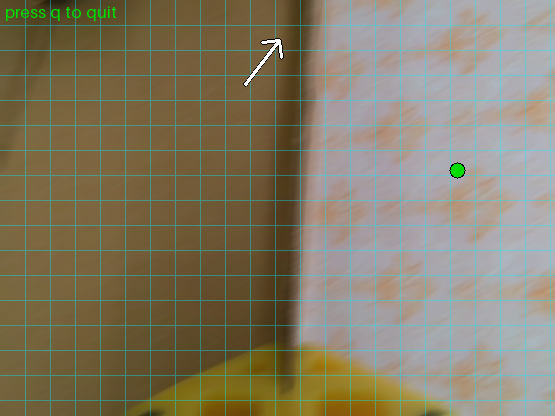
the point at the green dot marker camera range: 35.1 cm
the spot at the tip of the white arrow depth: 17.1 cm
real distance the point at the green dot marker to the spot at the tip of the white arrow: 23.8 cm
